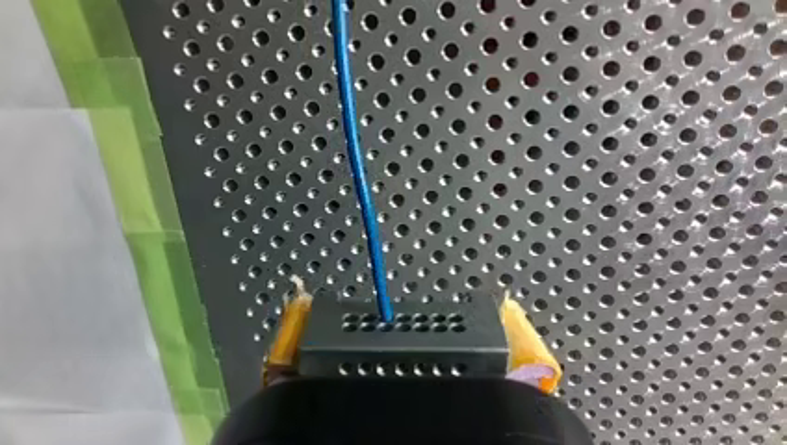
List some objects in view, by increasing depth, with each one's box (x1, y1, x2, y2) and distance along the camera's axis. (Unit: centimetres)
- green tape: [33, 0, 226, 443], 31.8 cm
- white paper sheet: [0, 0, 69, 108], 32.5 cm
- white paper sheet: [0, 109, 182, 445], 42.1 cm

